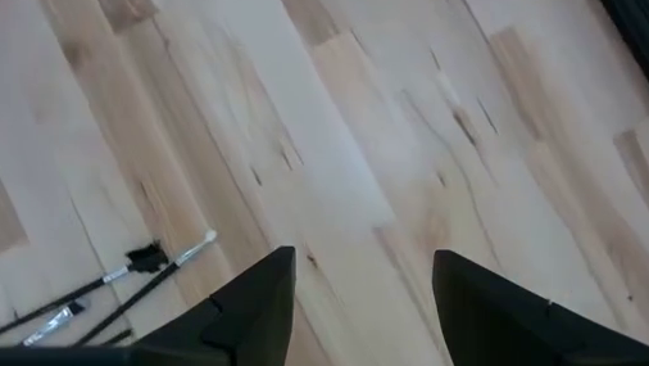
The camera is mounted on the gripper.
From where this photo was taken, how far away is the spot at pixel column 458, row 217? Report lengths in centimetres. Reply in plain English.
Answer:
32.1 cm or so.
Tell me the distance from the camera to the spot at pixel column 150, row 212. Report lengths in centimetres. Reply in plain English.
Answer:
About 32.4 cm.
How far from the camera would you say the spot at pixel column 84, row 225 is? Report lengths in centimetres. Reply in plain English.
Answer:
Its depth is about 32.4 cm.
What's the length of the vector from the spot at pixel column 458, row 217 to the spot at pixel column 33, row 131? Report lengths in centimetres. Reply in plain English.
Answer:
Approximately 34.3 cm.
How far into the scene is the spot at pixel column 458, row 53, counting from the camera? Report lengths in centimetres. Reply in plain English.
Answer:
Around 33.3 cm.
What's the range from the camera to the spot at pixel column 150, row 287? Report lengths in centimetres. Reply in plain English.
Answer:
About 31.8 cm from the camera.
